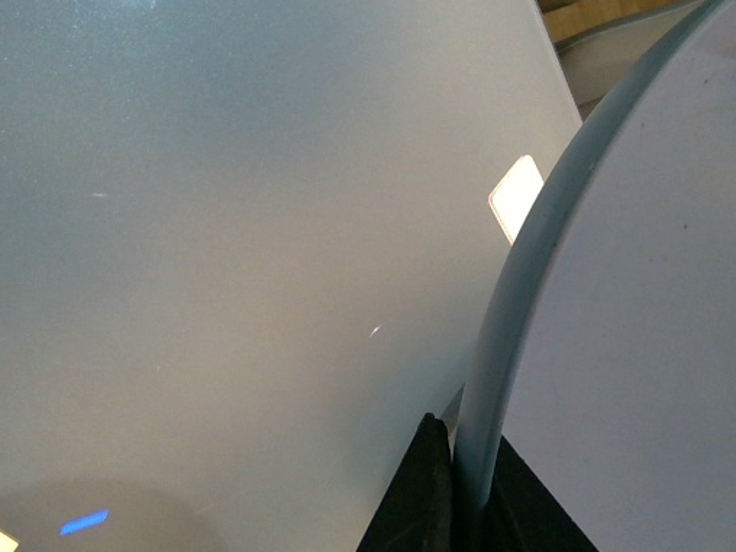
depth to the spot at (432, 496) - 74mm
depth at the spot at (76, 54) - 338mm
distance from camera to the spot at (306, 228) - 417mm
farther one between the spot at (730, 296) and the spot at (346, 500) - The spot at (346, 500)
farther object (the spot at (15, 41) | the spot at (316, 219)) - The spot at (316, 219)
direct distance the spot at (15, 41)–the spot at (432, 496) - 349mm
